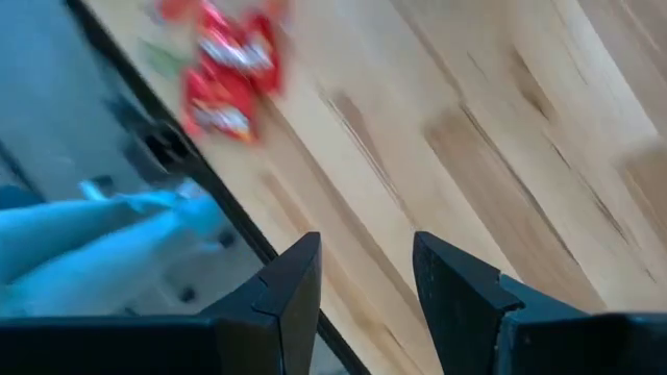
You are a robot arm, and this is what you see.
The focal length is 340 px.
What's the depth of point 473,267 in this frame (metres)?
The depth is 0.079 metres.
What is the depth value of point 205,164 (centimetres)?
Looks like 33.2 centimetres.
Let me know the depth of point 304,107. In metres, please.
The depth is 0.292 metres.
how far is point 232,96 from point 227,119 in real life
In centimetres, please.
Just about 2.1 centimetres.
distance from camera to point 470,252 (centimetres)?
About 29.2 centimetres from the camera.
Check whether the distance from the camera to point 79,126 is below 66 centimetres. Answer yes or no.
No.
